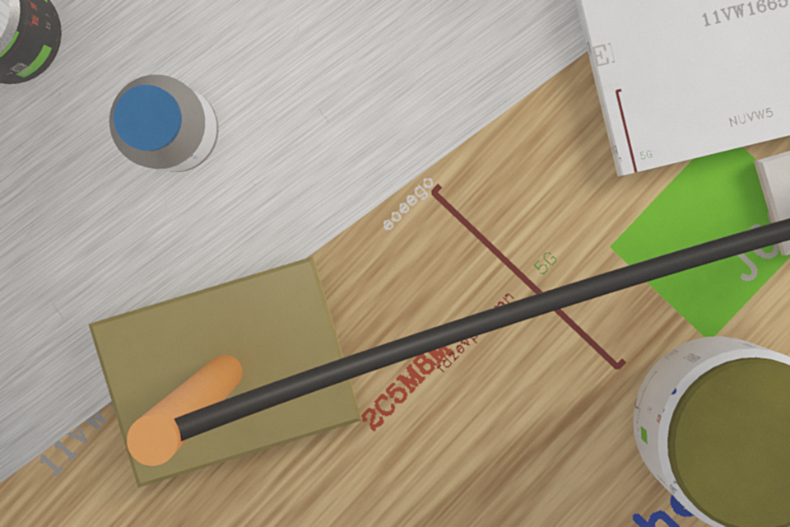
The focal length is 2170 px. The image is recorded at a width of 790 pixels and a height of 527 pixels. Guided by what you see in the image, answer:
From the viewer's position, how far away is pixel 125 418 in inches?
43.86

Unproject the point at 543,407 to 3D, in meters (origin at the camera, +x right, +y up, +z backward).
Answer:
(0.077, -0.075, -1.130)

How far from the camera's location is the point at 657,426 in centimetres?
102.7

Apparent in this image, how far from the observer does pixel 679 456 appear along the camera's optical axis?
1.000m

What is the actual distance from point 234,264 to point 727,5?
0.286 m

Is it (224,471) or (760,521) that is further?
(224,471)

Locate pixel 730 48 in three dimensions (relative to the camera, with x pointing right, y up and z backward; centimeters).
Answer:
(17.1, 10.9, -110.6)

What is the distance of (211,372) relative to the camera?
39.23 inches

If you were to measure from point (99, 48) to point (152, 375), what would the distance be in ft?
0.564

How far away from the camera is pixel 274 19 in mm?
1125

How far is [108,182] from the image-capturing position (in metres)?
1.126

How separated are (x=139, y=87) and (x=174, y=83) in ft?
0.119

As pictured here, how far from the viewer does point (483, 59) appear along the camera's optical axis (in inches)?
44.30

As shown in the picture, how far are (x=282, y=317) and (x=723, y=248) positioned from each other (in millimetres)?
294

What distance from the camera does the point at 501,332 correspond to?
44.46 inches

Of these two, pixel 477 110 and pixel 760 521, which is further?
pixel 477 110

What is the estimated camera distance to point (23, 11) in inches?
39.52

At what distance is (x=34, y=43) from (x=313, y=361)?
0.705 feet

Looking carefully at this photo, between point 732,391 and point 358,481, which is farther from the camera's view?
point 358,481

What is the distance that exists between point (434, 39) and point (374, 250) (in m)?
0.113

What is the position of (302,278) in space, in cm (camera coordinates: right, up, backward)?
(-4.7, -0.8, -111.3)
